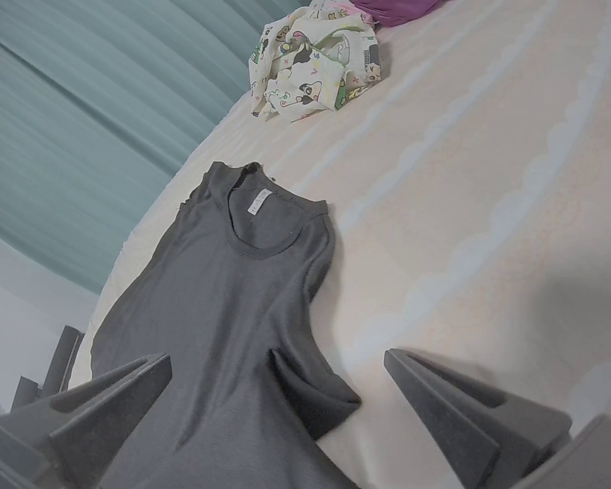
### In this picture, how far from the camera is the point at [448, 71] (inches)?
~6 inches.

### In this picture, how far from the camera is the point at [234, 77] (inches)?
~49 inches.

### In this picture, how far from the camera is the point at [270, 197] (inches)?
~9 inches.

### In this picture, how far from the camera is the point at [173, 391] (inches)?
~7 inches.

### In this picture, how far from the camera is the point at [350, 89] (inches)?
~9 inches.

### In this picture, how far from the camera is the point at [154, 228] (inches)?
~27 inches.

